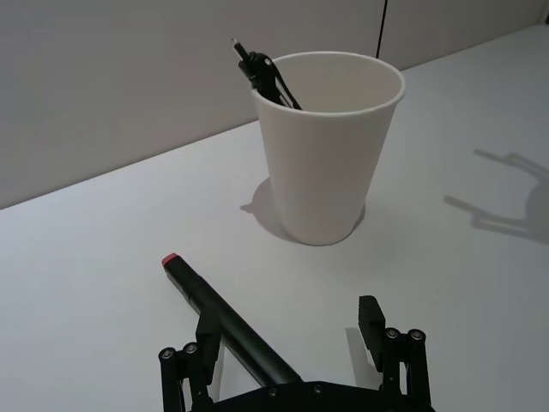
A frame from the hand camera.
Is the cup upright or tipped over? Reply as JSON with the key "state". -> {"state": "upright"}
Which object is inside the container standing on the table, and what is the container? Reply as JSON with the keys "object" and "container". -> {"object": "black pen", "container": "white cup"}
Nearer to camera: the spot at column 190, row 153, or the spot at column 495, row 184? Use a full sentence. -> The nearer to the camera, of the spot at column 190, row 153 and the spot at column 495, row 184, is the spot at column 495, row 184.
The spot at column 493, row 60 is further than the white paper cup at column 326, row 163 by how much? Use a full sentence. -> The depth of the spot at column 493, row 60 exceeds that of the white paper cup at column 326, row 163 by 324 millimetres.
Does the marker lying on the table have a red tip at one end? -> Yes, it does.
